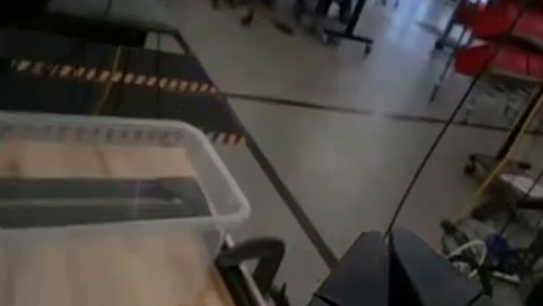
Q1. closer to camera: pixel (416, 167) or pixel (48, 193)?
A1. Pixel (48, 193).

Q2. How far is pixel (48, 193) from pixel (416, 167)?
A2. Approximately 286 cm.

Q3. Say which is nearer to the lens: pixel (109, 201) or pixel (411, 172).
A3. Pixel (109, 201).

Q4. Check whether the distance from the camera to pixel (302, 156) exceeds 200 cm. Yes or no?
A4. Yes.

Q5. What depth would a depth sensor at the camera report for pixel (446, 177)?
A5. Approximately 326 cm.

